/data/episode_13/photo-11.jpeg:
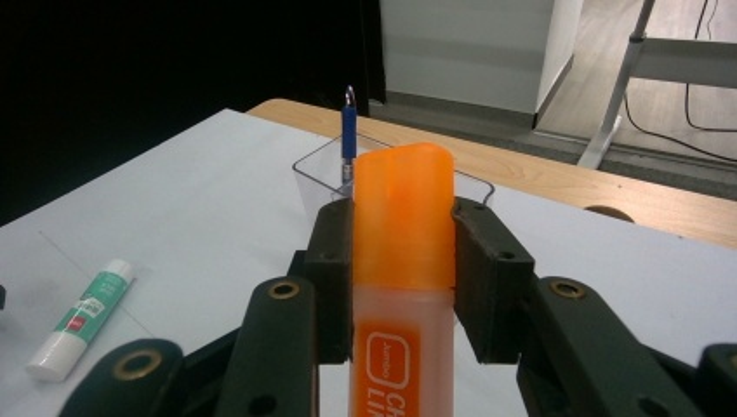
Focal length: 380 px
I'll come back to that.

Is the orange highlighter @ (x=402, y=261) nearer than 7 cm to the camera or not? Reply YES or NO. NO
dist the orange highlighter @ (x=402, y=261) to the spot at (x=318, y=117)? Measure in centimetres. 53 cm
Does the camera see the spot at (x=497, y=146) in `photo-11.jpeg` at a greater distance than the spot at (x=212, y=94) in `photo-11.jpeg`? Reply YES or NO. YES
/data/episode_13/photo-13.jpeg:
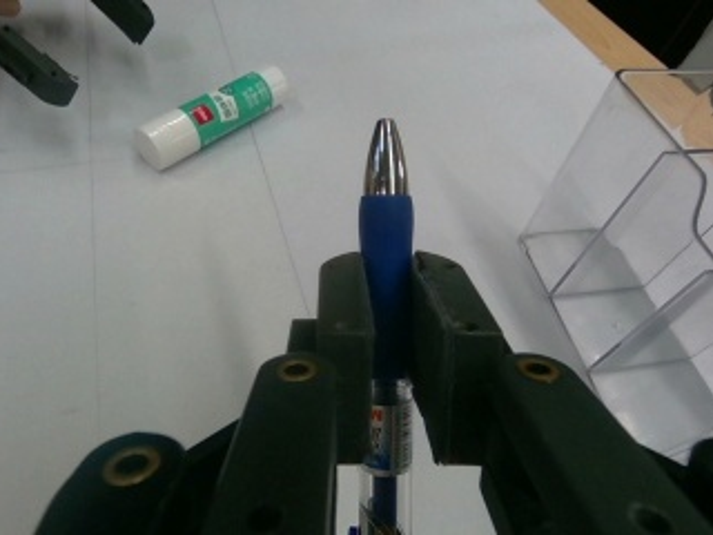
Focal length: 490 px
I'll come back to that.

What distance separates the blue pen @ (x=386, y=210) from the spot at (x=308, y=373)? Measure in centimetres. 4 cm
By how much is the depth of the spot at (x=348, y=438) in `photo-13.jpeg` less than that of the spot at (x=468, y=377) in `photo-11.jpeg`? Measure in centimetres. 16 cm
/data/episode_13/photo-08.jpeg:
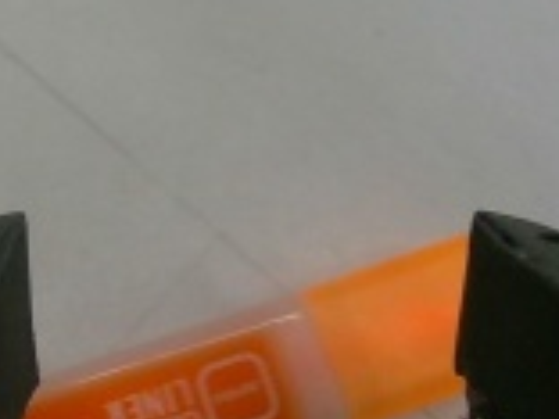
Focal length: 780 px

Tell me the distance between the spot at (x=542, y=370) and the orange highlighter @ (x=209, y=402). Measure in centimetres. 6 cm
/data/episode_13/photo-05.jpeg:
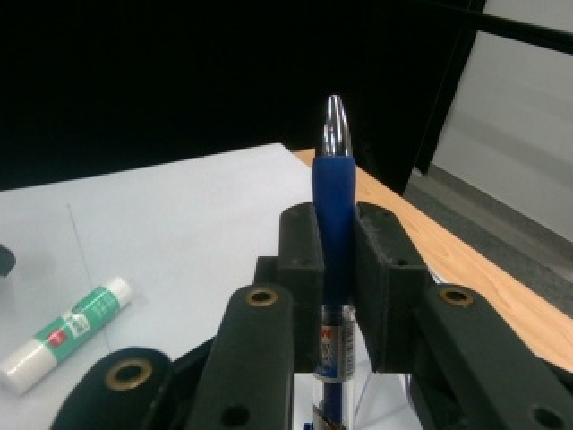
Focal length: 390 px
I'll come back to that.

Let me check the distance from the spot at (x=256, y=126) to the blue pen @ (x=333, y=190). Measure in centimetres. 99 cm
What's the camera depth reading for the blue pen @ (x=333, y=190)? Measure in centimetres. 10 cm
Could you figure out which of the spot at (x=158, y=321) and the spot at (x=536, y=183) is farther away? the spot at (x=536, y=183)
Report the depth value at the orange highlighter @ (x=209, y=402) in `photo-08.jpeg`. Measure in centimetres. 13 cm
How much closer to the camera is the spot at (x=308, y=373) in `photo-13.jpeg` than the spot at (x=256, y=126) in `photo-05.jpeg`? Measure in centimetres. 99 cm
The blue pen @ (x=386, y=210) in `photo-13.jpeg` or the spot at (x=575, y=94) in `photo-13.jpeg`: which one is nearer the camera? the blue pen @ (x=386, y=210) in `photo-13.jpeg`
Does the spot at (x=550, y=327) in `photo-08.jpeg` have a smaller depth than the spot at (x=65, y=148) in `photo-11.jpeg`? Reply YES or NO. YES
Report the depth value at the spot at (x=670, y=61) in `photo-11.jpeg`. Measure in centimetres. 129 cm
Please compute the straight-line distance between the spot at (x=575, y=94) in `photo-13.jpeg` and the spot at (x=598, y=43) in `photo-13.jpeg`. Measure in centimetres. 14 cm
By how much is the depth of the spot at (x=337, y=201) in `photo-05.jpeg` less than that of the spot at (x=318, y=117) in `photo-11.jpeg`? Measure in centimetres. 49 cm
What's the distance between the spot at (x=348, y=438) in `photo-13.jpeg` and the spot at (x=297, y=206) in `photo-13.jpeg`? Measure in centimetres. 20 cm
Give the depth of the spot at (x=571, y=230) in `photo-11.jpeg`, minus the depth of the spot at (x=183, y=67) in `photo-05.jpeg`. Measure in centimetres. -50 cm
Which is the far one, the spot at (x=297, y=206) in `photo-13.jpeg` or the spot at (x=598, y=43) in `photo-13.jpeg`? the spot at (x=598, y=43) in `photo-13.jpeg`
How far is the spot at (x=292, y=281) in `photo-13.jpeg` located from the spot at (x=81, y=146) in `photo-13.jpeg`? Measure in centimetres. 15 cm
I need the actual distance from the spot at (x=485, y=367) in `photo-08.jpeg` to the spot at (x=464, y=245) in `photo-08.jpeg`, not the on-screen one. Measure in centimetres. 5 cm
